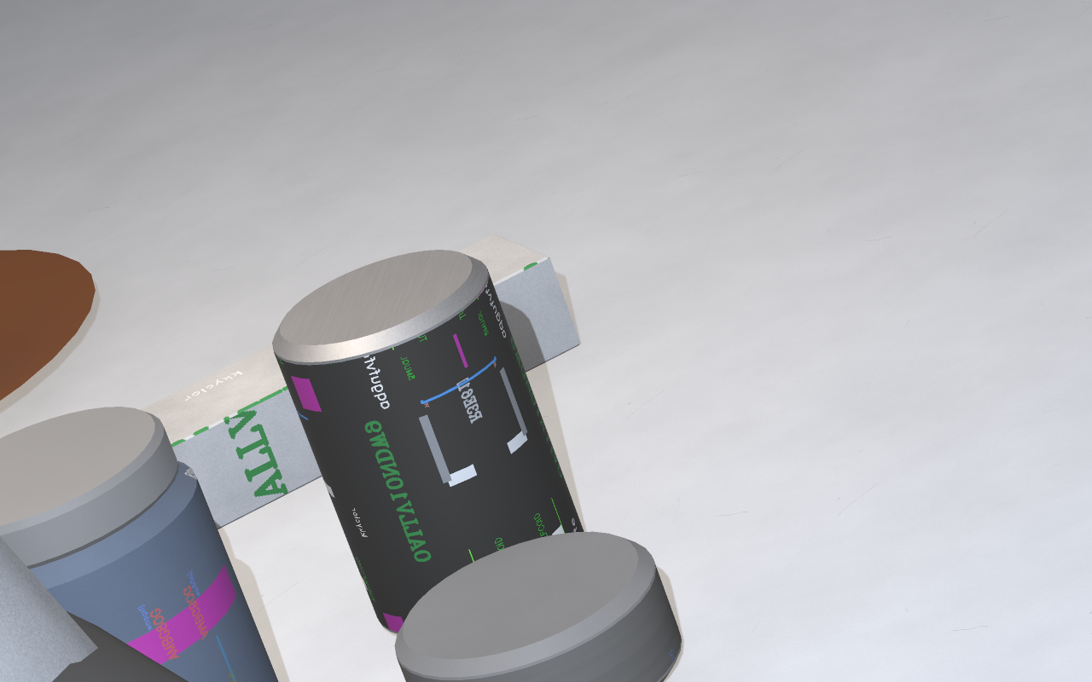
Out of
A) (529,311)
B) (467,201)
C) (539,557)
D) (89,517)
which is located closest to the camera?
(89,517)

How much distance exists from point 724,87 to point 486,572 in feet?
1.66

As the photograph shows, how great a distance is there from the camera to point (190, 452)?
1.59 meters

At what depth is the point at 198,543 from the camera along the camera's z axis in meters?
1.26

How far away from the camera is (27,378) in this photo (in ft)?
5.77

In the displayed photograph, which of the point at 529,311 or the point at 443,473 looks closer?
the point at 443,473

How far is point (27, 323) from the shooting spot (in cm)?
184.5

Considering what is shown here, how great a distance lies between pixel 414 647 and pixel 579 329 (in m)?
0.32

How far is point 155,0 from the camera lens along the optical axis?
2286 millimetres

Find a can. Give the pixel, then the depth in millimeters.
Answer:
(421, 422), 1409 millimeters

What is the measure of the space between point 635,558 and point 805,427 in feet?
0.51

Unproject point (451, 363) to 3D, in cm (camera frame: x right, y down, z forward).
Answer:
(-3.0, 0.7, 140.8)

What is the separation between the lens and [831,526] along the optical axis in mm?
1427

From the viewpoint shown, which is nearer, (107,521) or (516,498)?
(107,521)

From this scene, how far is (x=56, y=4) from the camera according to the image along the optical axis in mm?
2345

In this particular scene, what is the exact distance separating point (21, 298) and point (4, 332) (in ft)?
0.08

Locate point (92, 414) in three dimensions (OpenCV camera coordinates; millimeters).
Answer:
(-132, 22, 1294)

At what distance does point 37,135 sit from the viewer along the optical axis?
6.995ft
